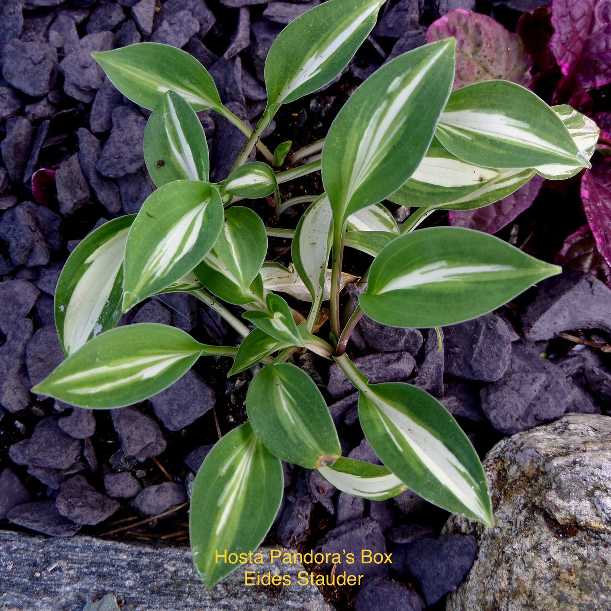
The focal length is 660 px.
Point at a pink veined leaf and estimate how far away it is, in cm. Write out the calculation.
Pixel: (482, 49)
Edge pixels: (436, 20), (530, 78)
Size in pixels = √((530 - 436)² + (78 - 20)²) = 110 px
Real size ≈ 4.6 cm
Distance from the camera = focal length × real size / size in pixels = 660 × 4.6 / 110 = 27.6 cm
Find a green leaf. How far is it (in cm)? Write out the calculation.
Pixel: (446, 276)
Edge pixels: (361, 295), (560, 268)
Size in pixels = √((560 - 361)² + (295 - 268)²) = 201 px
Real size ≈ 5.7 cm
Distance from the camera = focal length × real size / size in pixels = 660 × 5.7 / 201 = 18.7 cm
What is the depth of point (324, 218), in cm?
24.2
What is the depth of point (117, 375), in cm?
20.5
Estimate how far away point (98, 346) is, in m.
0.198
